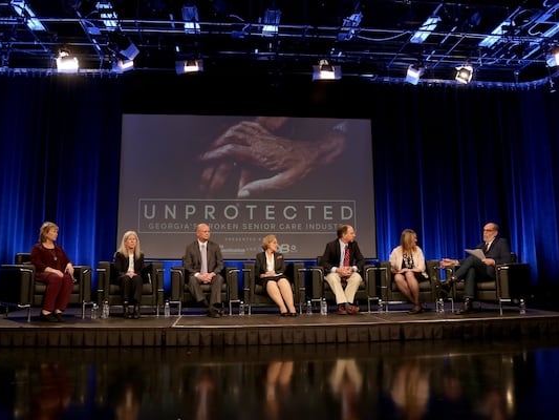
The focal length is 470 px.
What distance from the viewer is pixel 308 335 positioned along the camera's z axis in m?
3.84

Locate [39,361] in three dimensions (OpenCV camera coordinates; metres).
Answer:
(-1.56, 0.99, 3.05)

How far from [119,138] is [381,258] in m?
4.17

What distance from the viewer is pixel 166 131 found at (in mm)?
6735

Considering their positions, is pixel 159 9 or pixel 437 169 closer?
pixel 159 9

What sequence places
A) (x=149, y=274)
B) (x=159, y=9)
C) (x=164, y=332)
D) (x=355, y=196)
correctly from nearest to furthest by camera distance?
(x=164, y=332), (x=149, y=274), (x=159, y=9), (x=355, y=196)

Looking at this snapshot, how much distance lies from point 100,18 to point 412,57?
4.29 meters

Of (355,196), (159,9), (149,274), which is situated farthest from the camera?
(355,196)

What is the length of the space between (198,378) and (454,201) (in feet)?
19.1

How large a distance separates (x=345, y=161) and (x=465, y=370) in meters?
4.53

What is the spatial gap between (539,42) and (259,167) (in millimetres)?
4207

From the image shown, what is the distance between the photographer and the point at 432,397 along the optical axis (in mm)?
2117

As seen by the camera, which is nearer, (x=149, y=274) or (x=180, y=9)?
(x=149, y=274)

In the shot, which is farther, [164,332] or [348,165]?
[348,165]

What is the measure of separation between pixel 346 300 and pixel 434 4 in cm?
386

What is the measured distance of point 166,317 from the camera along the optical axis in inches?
181

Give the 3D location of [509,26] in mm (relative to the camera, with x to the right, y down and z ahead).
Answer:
(2973, -2370, 6164)

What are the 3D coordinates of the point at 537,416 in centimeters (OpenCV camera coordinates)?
(100, 80, 185)

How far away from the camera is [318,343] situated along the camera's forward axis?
3838mm

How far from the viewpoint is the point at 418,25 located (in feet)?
20.4

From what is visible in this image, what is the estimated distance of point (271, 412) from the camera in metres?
1.91

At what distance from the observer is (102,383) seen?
2.42 m

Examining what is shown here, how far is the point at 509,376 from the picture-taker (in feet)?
8.28
